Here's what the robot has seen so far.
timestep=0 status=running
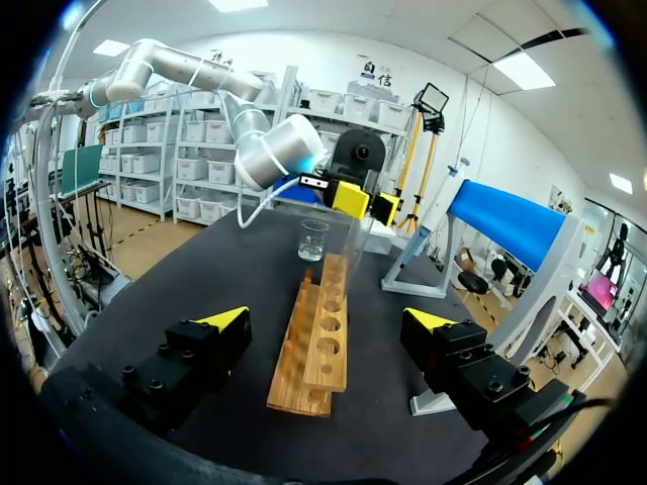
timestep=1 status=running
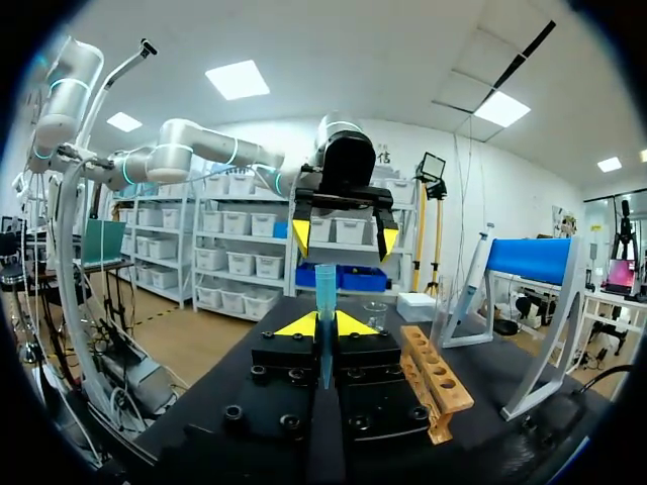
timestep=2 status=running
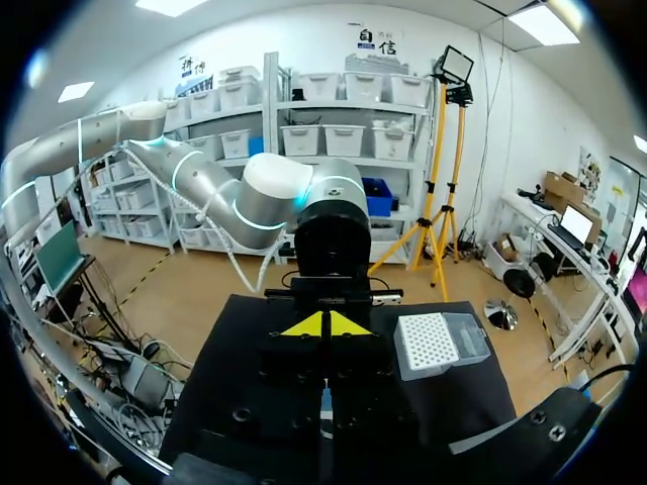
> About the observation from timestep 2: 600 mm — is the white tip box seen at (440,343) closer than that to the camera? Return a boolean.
true
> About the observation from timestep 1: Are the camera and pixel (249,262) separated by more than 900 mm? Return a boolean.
true
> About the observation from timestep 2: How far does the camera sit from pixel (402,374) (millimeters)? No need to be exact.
roughly 339 mm
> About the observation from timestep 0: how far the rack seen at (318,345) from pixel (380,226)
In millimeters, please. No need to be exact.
roughly 501 mm
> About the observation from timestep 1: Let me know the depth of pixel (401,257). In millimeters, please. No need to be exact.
roughly 2349 mm
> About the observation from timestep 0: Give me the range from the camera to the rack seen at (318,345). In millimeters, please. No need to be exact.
roughly 182 mm
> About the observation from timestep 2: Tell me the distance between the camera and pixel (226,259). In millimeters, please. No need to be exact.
roughly 1954 mm
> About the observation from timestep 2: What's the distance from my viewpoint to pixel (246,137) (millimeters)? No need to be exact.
roughly 1472 mm
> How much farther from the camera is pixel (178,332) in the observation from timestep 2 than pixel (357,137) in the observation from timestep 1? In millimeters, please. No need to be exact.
904 mm
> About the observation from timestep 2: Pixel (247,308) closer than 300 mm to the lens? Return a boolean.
false
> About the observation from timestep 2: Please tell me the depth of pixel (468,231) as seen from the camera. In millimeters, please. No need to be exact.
roughly 2119 mm
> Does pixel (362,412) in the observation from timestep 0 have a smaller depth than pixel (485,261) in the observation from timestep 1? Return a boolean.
true
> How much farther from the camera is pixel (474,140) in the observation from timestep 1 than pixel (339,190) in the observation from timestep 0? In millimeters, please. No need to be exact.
2216 mm
